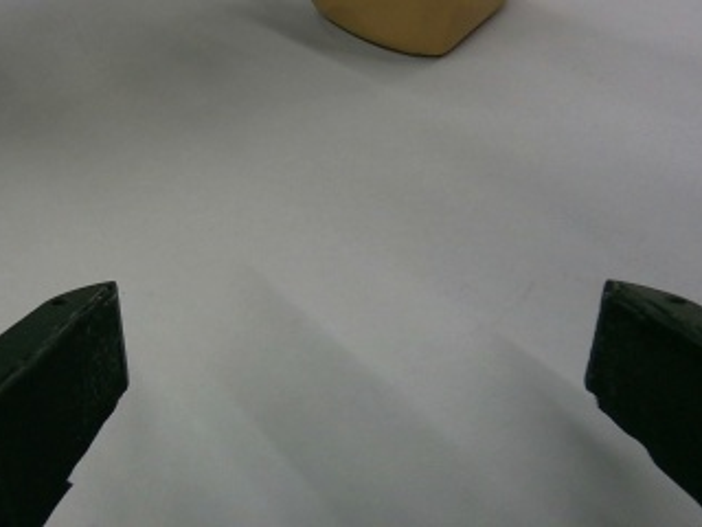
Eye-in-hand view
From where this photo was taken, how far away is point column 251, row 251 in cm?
14.3 centimeters
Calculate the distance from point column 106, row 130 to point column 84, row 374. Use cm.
13.6 centimeters
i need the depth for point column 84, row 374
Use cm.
7.2 centimeters
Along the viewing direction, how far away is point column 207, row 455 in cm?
11.2 centimeters
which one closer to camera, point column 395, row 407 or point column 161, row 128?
point column 395, row 407
